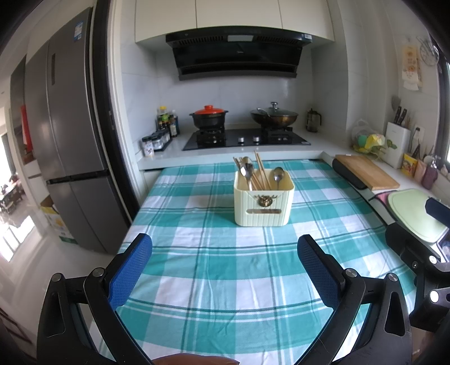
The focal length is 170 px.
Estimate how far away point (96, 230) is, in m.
1.061
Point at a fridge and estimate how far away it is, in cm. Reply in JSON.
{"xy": [81, 133], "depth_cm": 69.9}
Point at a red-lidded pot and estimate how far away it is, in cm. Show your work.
Position in the image: (208, 118)
Opposite edges: (192, 117), (224, 116)
Size in the image = √((224 − 192)² + (117 − 116)²) = 32 px
Real size ≈ 19.9 cm
Distance = focal length × real size / size in the image = 170 × 19.9 / 32 = 105.7 cm
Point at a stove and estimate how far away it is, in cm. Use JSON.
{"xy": [214, 138], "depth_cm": 106.3}
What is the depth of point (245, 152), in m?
0.868
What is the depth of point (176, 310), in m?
0.282
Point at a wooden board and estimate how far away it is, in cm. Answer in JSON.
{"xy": [357, 168], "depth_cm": 60.7}
